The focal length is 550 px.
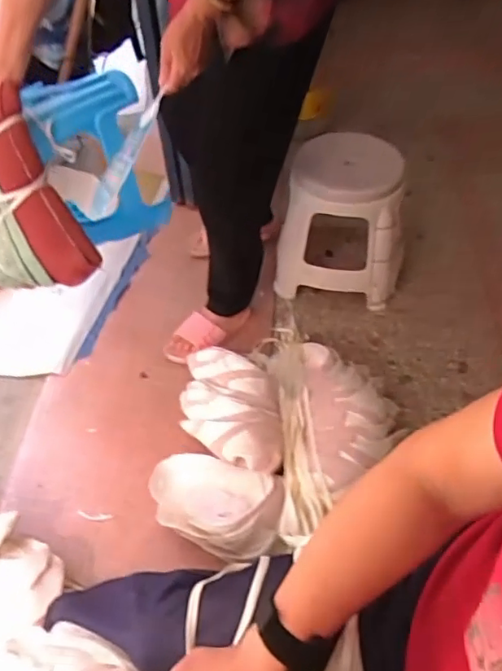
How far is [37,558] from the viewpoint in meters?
0.882

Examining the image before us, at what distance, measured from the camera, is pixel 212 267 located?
1.313 meters

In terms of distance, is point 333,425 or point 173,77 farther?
point 333,425

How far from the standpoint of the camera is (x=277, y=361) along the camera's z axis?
3.983 ft

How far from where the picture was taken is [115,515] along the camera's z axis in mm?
1039

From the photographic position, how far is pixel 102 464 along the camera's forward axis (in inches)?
44.10

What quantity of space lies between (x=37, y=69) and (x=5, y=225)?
875mm

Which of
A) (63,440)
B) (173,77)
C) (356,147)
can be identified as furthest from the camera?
(356,147)

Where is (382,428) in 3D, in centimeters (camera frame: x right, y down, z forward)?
(23.2, 16.4, 95.2)

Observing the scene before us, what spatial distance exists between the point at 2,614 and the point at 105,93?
93.2cm

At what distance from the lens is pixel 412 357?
126.1 cm

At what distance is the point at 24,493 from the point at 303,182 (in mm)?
870

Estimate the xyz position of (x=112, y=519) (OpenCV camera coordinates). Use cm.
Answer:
(-26.0, 34.8, 103.1)

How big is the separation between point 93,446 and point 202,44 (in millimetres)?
784

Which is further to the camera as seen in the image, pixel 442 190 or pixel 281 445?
pixel 442 190

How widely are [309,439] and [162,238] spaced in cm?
78.6

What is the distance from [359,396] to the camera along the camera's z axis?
98.6 cm

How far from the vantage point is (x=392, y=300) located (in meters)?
1.371

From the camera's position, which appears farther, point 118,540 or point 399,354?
point 399,354

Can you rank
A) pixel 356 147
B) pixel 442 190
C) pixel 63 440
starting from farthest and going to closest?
pixel 442 190, pixel 356 147, pixel 63 440

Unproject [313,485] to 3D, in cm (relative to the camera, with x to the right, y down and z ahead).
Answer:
(10.5, 25.0, 90.3)

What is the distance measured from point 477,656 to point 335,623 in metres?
0.128

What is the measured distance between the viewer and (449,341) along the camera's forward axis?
4.225 ft
